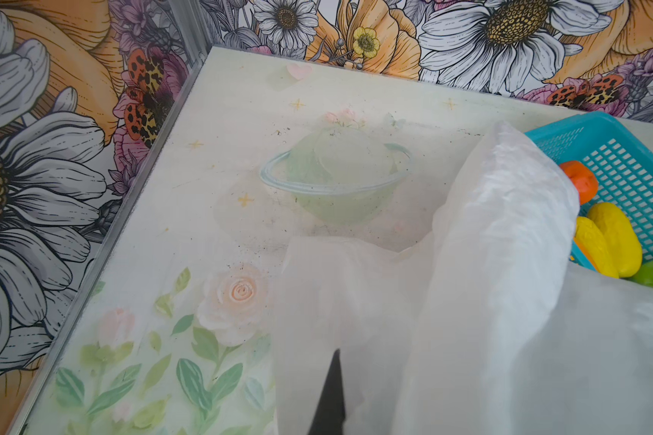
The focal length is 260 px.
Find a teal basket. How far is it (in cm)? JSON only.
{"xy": [617, 163], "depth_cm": 44.1}
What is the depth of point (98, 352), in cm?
30.3
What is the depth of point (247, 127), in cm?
46.7
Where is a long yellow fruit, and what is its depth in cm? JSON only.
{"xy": [606, 215], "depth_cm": 42.4}
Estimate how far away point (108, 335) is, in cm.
31.1
